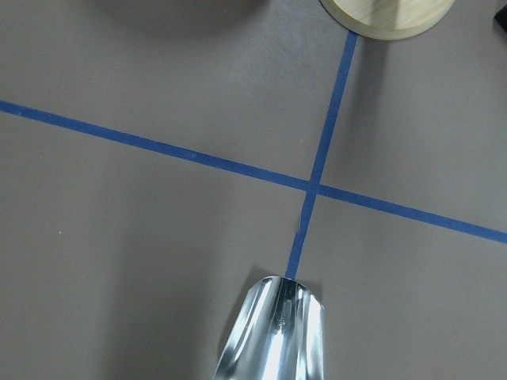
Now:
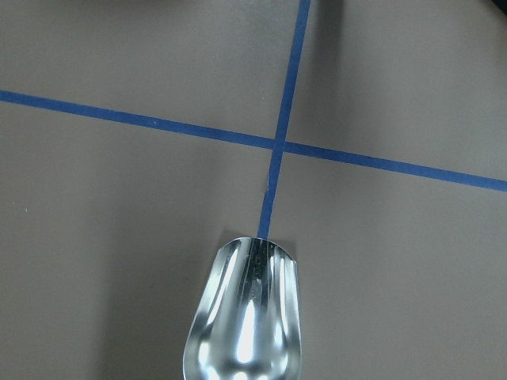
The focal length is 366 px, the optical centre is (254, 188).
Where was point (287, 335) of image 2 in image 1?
[311, 376]
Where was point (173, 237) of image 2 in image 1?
[203, 270]
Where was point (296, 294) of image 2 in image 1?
[322, 339]
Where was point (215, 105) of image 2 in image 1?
[253, 143]
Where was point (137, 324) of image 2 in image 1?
[161, 353]
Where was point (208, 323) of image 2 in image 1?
[234, 360]
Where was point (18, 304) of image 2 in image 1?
[45, 325]
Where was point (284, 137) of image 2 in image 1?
[319, 180]
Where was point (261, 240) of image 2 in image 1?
[290, 280]
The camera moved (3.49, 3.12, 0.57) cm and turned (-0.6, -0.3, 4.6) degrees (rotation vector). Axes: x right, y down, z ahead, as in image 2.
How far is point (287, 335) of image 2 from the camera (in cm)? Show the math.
In image 1: (311, 376)
Lens distortion: small
With the camera's turn undone = (311, 376) rotated by (0.6, 0.3, -4.6) degrees = (327, 366)
Parallax in x = 327 − 287 = 40 px
Pixels from centre = 327 − 254 = 73 px
Depth = (focal length × move right − pixels from centre × move ahead) ÷ parallax = (366 × 3.49 − 73 × 0.57) ÷ 40 = (1277.34 − 41.61) ÷ 40 = 1235.73 ÷ 40 = 30.9 cm
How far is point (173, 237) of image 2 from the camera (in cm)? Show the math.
In image 1: (203, 270)
Lens distortion: small
With the camera's turn undone = (203, 270) rotated by (0.6, 0.3, -4.6) degrees = (212, 270)
Parallax in x = 212 − 173 = 39 px
Pixels from centre = 212 − 254 = -42 px
Depth = (focal length × move right − pixels from centre × move ahead) ÷ parallax = (366 × 3.49 − (-42) × 0.57) ÷ 39 = (1277.34 − (-23.94)) ÷ 39 = 1301.28 ÷ 39 = 33.4 cm
